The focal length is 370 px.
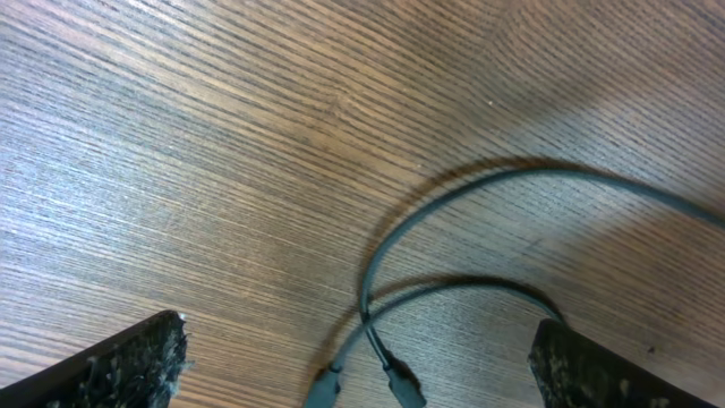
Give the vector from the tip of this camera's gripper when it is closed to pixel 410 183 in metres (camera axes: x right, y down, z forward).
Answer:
(0.019, -0.042, 0.046)

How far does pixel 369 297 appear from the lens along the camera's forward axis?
6.47 inches

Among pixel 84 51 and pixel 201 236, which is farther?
pixel 201 236

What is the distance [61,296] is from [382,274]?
0.134 metres

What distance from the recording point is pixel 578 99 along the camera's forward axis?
0.432ft

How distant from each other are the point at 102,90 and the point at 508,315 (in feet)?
0.618

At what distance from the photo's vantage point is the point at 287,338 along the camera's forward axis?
17.1cm

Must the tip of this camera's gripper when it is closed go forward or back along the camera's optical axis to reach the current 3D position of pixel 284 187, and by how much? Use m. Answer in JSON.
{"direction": "forward", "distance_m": 0.042}

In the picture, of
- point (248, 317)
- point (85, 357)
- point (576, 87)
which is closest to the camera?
point (85, 357)

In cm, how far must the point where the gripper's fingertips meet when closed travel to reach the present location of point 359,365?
10.0

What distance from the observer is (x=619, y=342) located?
19.3 centimetres

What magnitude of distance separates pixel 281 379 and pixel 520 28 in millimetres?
184

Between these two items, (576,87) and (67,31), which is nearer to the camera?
(67,31)

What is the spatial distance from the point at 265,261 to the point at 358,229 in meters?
0.041

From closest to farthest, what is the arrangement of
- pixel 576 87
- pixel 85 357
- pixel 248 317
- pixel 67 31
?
pixel 85 357 < pixel 67 31 < pixel 576 87 < pixel 248 317

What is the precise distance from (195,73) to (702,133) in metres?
0.189

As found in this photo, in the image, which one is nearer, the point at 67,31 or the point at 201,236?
the point at 67,31

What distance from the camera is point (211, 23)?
0.112 metres

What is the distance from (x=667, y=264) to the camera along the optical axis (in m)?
0.171

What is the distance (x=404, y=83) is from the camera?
12.5 centimetres

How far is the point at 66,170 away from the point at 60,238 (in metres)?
0.030

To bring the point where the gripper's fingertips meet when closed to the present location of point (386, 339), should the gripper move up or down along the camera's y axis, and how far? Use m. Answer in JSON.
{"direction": "down", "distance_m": 0.031}

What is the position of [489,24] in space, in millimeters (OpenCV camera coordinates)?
(41, -59, 118)

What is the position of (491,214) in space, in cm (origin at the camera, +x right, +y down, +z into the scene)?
(5.2, 0.4, 15.1)

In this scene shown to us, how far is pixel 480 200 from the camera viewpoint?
14.7 cm

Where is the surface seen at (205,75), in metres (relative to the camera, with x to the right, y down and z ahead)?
(-0.051, -0.042, 0.118)

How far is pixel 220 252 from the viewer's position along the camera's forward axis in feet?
0.484
